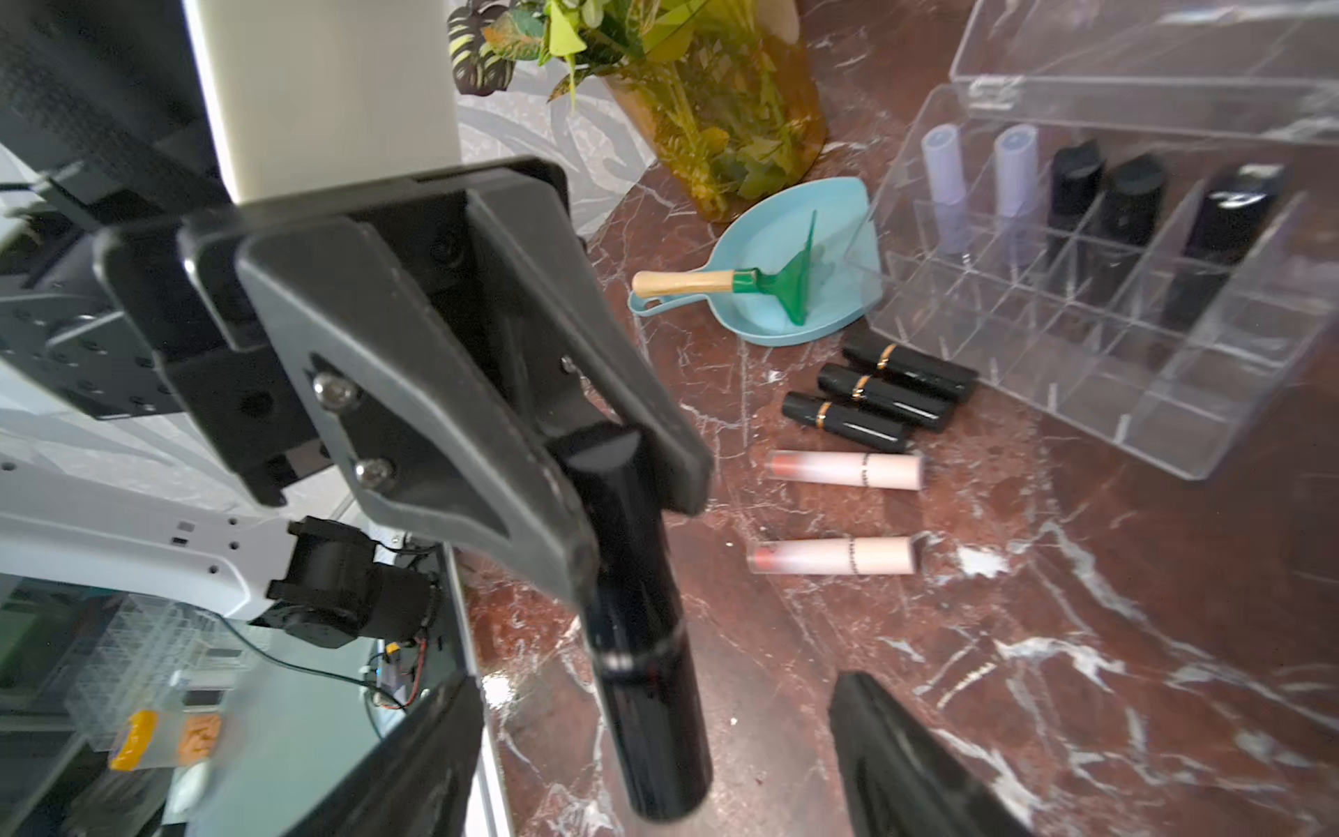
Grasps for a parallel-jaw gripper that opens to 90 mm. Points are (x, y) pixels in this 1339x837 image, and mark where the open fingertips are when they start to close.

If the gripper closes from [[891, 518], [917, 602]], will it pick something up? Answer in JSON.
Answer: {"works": true}

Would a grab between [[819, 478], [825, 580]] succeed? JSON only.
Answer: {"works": false, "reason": "blocked"}

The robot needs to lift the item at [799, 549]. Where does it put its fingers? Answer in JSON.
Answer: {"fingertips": [[827, 527], [829, 596]]}

